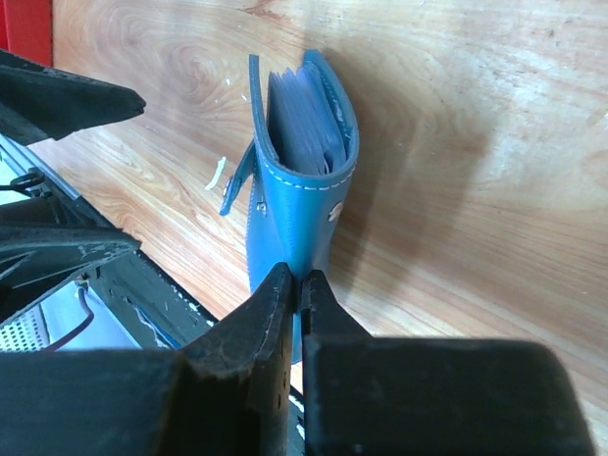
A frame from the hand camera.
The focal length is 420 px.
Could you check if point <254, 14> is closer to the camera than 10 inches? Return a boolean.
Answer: True
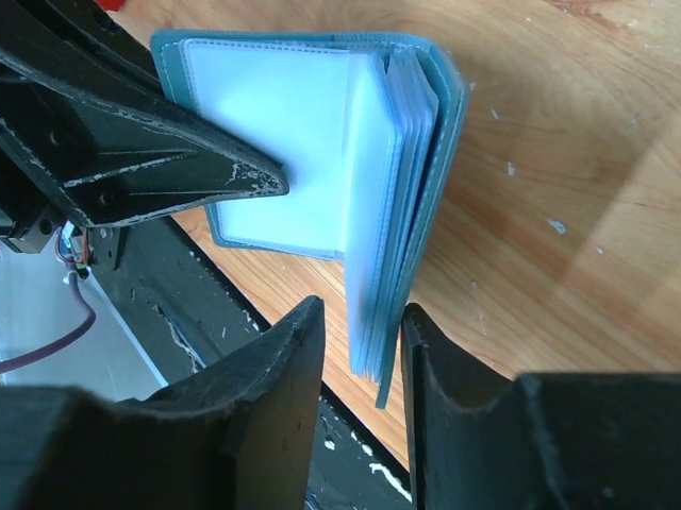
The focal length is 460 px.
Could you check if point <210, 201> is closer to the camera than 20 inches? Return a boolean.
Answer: True
